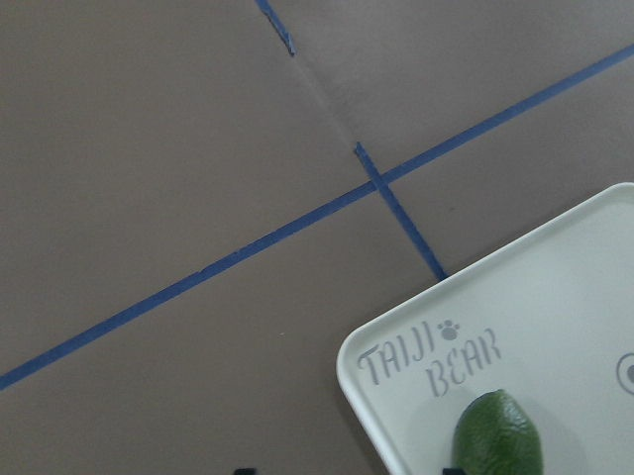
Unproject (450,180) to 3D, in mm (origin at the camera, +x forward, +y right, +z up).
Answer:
(392, 113, 51)

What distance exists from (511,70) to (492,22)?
0.054 meters

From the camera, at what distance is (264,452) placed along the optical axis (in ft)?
1.094

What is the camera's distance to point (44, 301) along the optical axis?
0.360 m

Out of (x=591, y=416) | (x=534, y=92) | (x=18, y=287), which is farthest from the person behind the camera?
(x=534, y=92)

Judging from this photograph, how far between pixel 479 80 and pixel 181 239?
29.9cm

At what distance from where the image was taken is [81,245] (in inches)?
14.65

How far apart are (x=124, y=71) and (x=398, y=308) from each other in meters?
0.319

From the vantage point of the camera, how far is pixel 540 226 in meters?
0.373

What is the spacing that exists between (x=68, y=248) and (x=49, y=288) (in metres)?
0.034

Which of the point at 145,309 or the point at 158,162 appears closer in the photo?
the point at 145,309

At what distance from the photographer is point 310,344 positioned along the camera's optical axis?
1.161 feet

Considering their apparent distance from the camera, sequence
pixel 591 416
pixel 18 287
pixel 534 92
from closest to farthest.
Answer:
pixel 591 416 → pixel 18 287 → pixel 534 92

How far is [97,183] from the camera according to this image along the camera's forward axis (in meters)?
0.387

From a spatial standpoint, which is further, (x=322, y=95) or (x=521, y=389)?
(x=322, y=95)

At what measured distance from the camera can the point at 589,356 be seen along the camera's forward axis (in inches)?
13.87

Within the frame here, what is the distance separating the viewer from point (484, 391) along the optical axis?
0.344 m

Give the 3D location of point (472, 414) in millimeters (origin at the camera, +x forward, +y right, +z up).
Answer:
(313, 105, -118)

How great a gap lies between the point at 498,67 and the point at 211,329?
0.343 metres

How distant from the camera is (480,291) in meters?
0.365

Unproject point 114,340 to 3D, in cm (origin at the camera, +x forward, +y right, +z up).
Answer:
(35.3, -15.5, -7.7)

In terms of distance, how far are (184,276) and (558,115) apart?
35.2cm

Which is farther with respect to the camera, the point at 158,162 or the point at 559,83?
the point at 559,83
